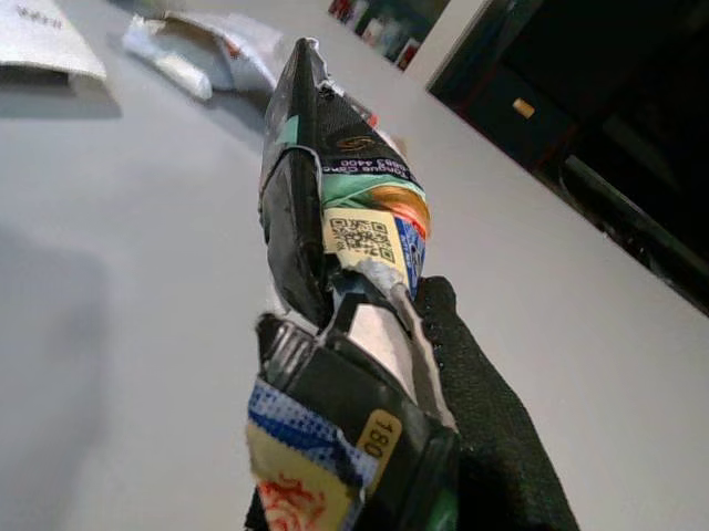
So how far away from us is the surface at (101,388) in this picture? Use m. Round it. Format: JSON
Answer:
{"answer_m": 0.15}
So how far away from us is the surface at (108,386) in this picture? Use m. Round it. Format: JSON
Answer:
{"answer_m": 0.15}
So how far away from us is the wrapper seen at (334,211) in this picture? Use m. Round it. Format: JSON
Answer:
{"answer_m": 0.08}
So how far away from us is the surface at (334,160) in this picture? Use m. Round it. Format: JSON
Answer:
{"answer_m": 0.09}
So how far away from us is the surface at (144,146) in this picture? Use m. Round it. Format: JSON
Answer:
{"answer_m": 0.25}
So how far away from us is the surface at (94,423) in this picture? Use m. Round it. Format: JSON
Answer:
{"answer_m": 0.14}
